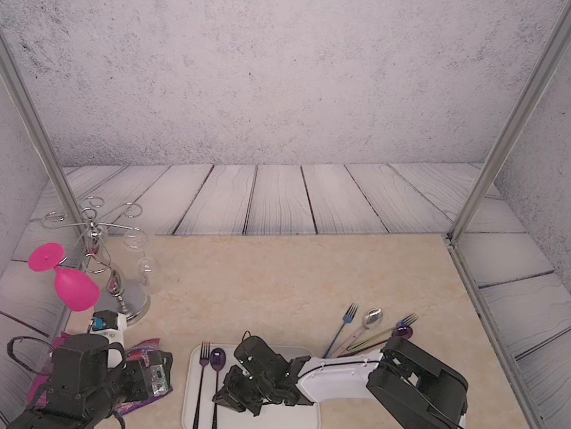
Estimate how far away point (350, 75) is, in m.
0.903
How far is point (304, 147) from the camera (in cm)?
104.2
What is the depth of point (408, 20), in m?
0.816
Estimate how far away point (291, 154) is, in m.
1.055
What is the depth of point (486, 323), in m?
1.063
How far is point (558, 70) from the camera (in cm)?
85.3
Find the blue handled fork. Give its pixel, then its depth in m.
(348, 316), 1.047 m
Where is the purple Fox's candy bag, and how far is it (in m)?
(138, 350), 0.955 m
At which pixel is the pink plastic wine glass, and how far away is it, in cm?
(77, 289), 87.8 cm
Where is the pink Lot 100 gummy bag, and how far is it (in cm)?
(38, 389), 48.6 cm
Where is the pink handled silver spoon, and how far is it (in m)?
(372, 318), 1.017 m
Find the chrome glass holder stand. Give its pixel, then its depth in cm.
(119, 267), 99.5 cm
